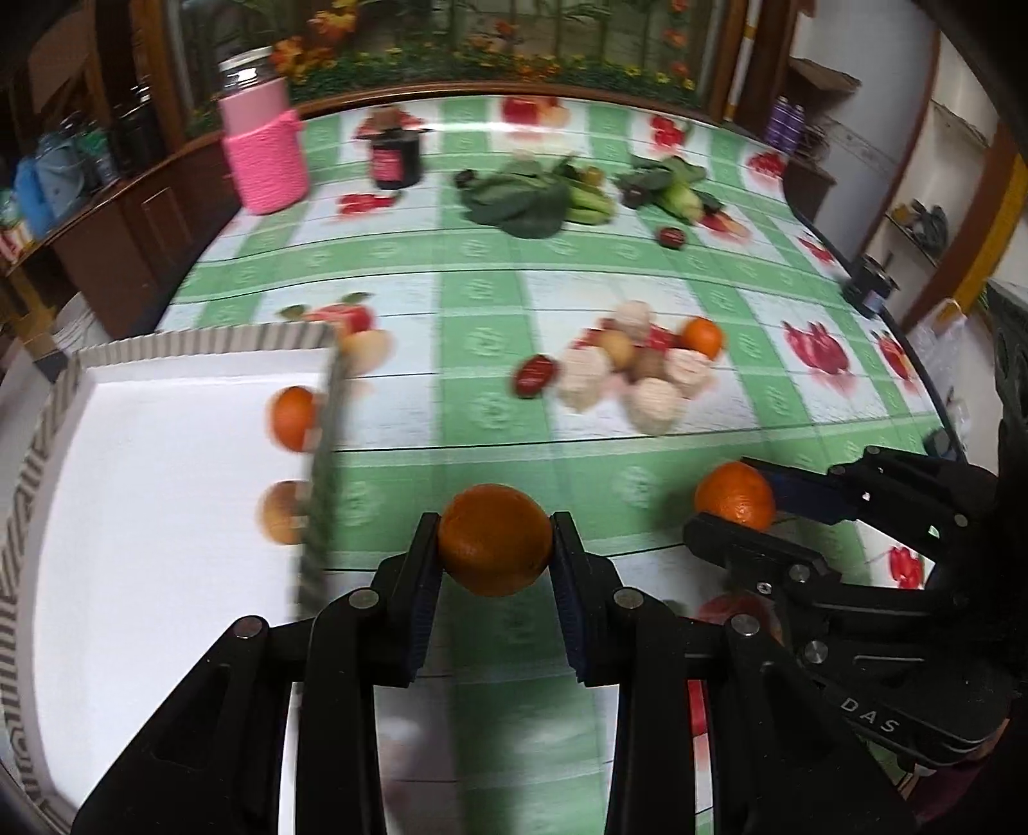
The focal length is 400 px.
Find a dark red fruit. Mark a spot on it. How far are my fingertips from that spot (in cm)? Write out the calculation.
Where the fingertips would meet: at (494, 524), depth: about 13.1 cm
Dark red fruit: at (535, 376), depth: about 20.0 cm
Ahead = object depth - fingertip depth = 20.0 - 13.1 = 6.9 cm
Right of the fingertips: about 2.0 cm
Down from the fingertips: about -5.8 cm
Total distance = sqrt(ahead^2 + right^2 + down^2) = sqrt(6.9^2 + 2.0^2 + (-5.8)^2) = 9.2 cm
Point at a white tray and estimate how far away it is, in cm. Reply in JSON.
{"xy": [161, 514], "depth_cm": 14.9}
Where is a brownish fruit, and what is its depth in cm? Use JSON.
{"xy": [283, 511], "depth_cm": 14.2}
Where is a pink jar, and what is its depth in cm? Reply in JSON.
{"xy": [264, 155], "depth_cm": 27.0}
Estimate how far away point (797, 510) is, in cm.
12.1
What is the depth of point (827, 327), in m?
0.278
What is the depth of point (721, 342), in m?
0.212
